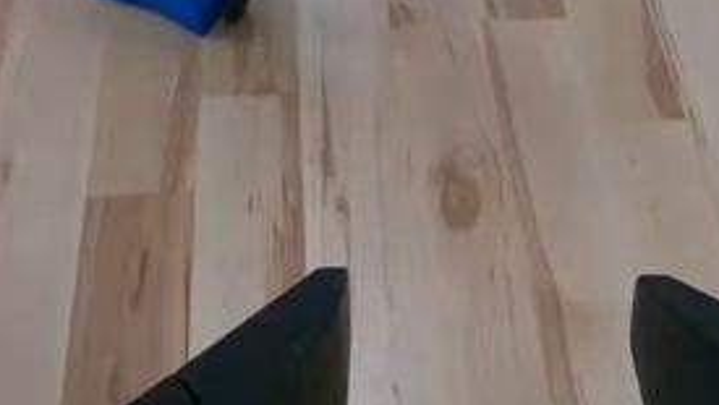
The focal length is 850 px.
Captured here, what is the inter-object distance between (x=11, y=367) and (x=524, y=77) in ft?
0.81

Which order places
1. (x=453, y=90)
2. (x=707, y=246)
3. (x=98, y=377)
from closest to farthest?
(x=98, y=377) → (x=707, y=246) → (x=453, y=90)

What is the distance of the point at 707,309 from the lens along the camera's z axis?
9.1cm

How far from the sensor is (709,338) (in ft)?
0.27

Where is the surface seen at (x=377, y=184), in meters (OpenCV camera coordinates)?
(0.008, -0.008, 0.358)

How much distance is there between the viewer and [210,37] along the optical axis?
1.301 feet

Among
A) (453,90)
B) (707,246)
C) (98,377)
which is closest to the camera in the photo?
(98,377)

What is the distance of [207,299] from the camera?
12.96 inches

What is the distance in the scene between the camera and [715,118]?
1.253ft

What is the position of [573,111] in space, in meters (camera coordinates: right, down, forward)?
(0.098, -0.042, 0.381)

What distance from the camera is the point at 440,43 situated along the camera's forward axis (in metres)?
0.40

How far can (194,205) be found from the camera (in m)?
0.35

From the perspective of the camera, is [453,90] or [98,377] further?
[453,90]

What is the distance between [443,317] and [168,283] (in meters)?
0.11

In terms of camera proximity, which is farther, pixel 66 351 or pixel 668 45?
pixel 668 45

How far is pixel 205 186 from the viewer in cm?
35.5

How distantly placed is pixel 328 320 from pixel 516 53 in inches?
12.87

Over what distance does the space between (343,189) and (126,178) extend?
0.09 m

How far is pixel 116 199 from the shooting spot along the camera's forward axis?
1.151 ft

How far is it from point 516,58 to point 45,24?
21.9 cm

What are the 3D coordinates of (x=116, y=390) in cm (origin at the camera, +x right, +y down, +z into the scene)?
(-8.6, 6.7, 31.0)

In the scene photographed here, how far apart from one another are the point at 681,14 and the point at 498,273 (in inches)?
7.10

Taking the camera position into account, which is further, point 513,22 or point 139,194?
point 513,22
